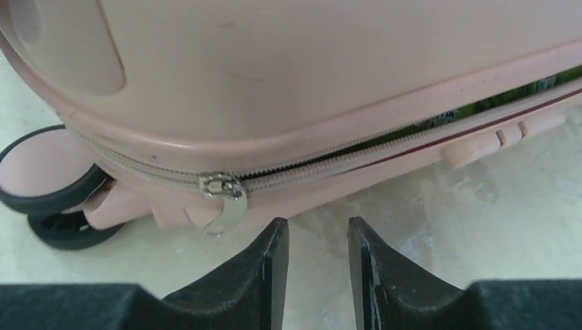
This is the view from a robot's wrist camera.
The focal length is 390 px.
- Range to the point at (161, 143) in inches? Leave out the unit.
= 4.7
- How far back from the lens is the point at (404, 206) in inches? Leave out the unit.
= 10.9
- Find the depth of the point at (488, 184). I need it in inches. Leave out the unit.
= 11.4
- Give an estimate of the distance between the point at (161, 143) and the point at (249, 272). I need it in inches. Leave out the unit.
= 2.0
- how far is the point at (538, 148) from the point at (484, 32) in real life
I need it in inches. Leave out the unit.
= 9.0
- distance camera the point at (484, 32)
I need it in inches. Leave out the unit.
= 5.2
